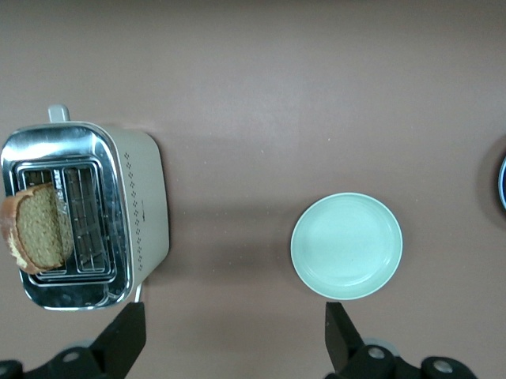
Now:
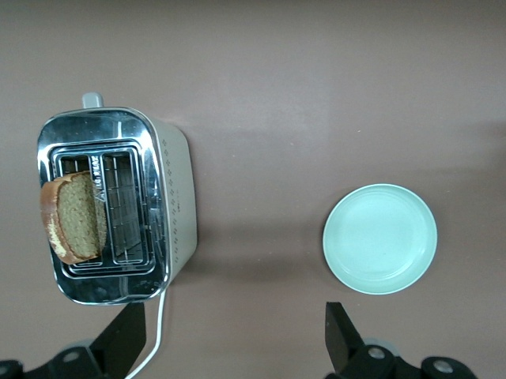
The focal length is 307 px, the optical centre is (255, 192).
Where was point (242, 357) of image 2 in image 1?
[214, 354]
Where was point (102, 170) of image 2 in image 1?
[64, 183]
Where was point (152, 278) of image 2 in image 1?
[114, 286]
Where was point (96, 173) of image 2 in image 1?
[58, 186]
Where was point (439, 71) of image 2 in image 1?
[410, 81]
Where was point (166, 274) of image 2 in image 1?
[128, 282]
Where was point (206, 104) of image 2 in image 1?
[178, 111]
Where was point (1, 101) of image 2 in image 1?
out of view
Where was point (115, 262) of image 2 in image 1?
[78, 271]
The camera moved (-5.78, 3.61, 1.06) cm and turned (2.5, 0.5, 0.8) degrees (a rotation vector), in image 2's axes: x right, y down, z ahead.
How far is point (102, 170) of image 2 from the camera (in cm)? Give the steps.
In image 1: (64, 183)
Lens distortion: small
With the camera's turn undone = (64, 183) rotated by (-2.5, -0.5, -0.8) degrees = (60, 199)
Disparity in x = 60 − 102 = -42 px
Pixels from centre = 60 − 255 = -195 px
Depth = (focal length × move right − pixels from centre × move ahead) ÷ disparity = (307 × (-5.78) − (-195) × 1.06) ÷ (-42) = (-1774.46 − (-206.7)) ÷ (-42) = -1567.76 ÷ (-42) = 37.3 cm
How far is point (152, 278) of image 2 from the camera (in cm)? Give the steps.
In image 1: (114, 286)
Lens distortion: small
With the camera's turn undone = (114, 286) rotated by (-2.5, -0.5, -0.8) degrees = (110, 303)
Disparity in x = 110 − 152 = -42 px
Pixels from centre = 110 − 255 = -145 px
Depth = (focal length × move right − pixels from centre × move ahead) ÷ disparity = (307 × (-5.78) − (-145) × 1.06) ÷ (-42) = (-1774.46 − (-153.7)) ÷ (-42) = -1620.76 ÷ (-42) = 38.6 cm
